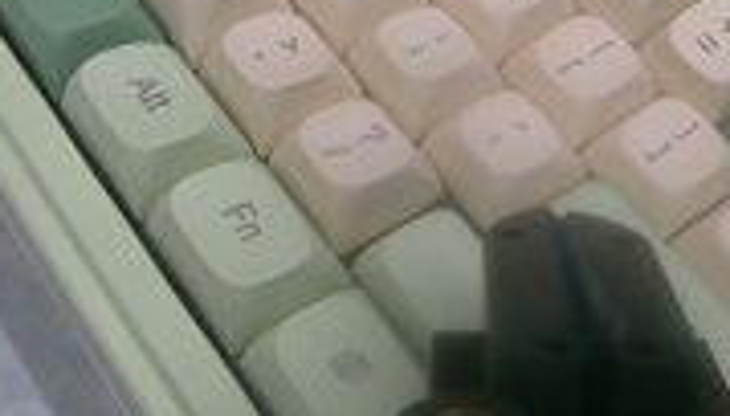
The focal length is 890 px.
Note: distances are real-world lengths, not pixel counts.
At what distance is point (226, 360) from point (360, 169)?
3.0cm

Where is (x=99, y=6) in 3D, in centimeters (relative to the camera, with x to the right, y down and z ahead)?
(-3.6, -2.8, 13.2)

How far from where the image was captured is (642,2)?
134 millimetres

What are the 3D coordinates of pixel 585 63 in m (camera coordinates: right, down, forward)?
(0.033, -0.021, 0.129)

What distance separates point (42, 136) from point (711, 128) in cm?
9.3

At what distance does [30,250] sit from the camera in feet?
0.42

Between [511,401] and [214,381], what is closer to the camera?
[511,401]

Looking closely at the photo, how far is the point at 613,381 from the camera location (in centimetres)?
7.3

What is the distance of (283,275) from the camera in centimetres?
10.9

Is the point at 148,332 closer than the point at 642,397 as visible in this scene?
No

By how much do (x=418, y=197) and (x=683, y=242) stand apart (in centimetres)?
3.6

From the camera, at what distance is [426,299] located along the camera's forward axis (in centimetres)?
10.3

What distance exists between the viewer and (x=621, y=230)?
93mm

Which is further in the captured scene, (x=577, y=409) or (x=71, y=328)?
(x=71, y=328)

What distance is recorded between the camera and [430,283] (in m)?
0.10

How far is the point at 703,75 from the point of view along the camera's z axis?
127mm

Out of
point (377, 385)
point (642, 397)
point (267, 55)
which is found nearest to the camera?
point (642, 397)

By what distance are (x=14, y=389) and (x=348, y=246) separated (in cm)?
5.2

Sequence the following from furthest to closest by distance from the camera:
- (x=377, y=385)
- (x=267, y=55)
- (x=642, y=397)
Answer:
(x=267, y=55) → (x=377, y=385) → (x=642, y=397)

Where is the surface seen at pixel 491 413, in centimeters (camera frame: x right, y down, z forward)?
(1.1, 1.7, 7.2)

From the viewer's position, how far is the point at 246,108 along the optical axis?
0.12 m

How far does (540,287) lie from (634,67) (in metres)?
0.06

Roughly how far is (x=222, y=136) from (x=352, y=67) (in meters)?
0.02
